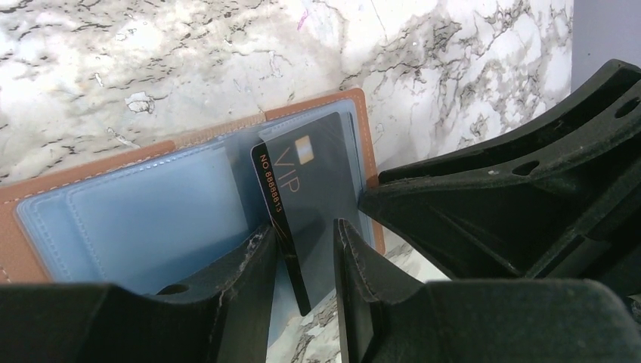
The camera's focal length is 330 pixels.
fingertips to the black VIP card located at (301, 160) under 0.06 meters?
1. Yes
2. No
1
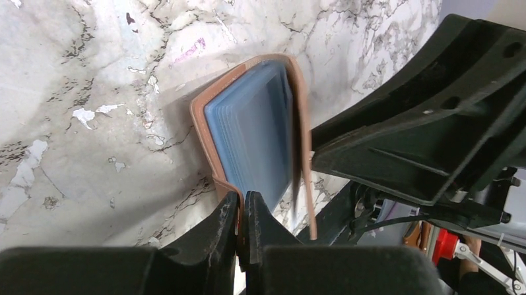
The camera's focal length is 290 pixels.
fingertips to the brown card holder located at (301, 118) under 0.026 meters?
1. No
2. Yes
1
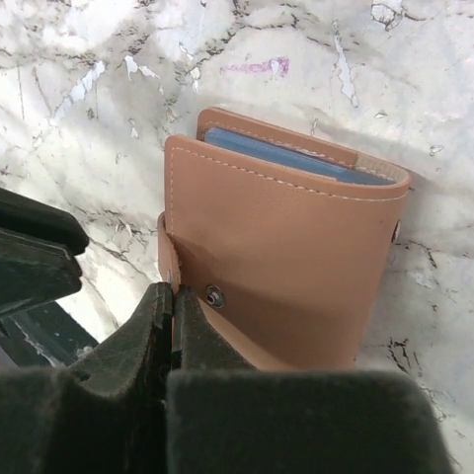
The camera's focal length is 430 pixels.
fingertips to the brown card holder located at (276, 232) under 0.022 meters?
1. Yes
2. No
2
